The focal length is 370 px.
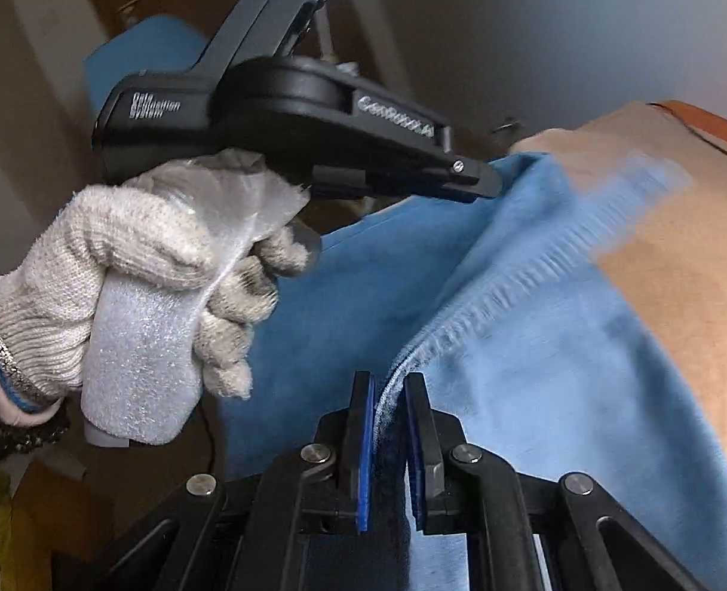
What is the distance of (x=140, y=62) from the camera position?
593 mm

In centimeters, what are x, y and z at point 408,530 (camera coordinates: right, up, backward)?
(1.5, -8.3, -11.1)

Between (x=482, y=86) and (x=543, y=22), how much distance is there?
1.110 feet

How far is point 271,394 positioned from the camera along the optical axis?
0.194 meters

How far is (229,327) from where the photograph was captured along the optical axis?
0.369 feet

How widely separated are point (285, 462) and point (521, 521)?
0.173 ft

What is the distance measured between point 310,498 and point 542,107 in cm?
87.7

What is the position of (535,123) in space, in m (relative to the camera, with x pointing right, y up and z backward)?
(0.410, 0.409, -0.747)

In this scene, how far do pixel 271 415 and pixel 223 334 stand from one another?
9.1 centimetres

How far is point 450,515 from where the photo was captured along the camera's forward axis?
0.066 meters

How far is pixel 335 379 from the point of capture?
179 millimetres

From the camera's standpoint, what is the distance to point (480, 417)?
13.4 cm

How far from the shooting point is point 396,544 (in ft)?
0.365

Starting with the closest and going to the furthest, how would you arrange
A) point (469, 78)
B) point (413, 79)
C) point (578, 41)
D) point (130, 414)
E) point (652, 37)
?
point (130, 414)
point (652, 37)
point (578, 41)
point (469, 78)
point (413, 79)

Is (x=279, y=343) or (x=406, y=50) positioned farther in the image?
(x=406, y=50)

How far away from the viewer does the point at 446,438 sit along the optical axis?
3.40 inches

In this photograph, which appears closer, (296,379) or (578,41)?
(296,379)
